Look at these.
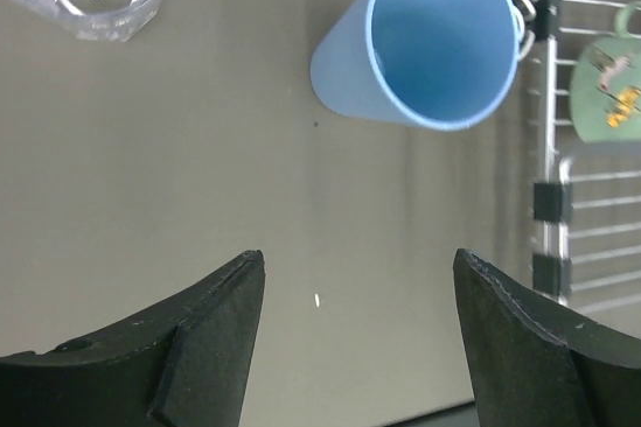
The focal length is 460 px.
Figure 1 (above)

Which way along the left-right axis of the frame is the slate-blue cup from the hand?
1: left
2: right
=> 2
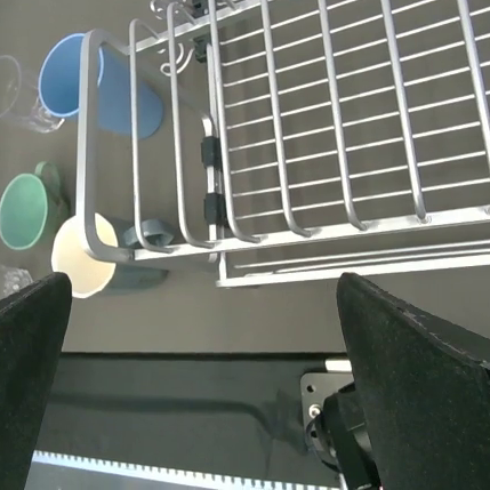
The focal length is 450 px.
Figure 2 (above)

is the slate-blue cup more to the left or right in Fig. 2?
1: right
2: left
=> 2
